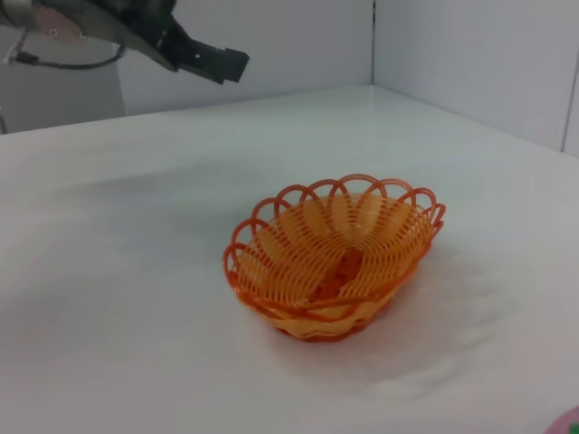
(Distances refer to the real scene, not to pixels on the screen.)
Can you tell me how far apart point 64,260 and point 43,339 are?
10.0 cm

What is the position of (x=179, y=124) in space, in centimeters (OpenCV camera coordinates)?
(-16.3, -13.2, 77.2)

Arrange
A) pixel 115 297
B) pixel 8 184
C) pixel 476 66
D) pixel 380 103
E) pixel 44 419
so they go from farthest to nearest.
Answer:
pixel 380 103
pixel 476 66
pixel 8 184
pixel 115 297
pixel 44 419

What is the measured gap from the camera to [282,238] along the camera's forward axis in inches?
15.46

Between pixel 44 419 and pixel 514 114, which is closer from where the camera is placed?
pixel 44 419

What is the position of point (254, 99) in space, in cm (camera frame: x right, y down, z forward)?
(-6.5, -19.0, 88.0)

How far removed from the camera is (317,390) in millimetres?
283

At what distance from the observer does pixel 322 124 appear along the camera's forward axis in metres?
0.738

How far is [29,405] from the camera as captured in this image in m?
0.284

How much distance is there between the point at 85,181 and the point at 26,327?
0.261 m

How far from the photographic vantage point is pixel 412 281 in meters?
0.372

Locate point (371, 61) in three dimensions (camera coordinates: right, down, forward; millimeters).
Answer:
(128, -264, 928)

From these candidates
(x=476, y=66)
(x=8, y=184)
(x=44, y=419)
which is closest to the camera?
(x=44, y=419)

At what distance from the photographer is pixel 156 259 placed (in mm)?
419

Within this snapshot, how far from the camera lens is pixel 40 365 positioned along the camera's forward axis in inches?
12.30

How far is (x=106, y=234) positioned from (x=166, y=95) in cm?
41.7

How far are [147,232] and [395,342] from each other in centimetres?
24.0

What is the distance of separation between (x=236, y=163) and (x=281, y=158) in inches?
2.01

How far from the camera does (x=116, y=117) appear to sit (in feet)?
2.748

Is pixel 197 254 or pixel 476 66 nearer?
pixel 197 254

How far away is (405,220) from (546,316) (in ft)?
0.386

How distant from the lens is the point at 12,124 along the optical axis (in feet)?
2.962

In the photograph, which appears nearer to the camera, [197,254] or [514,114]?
[197,254]
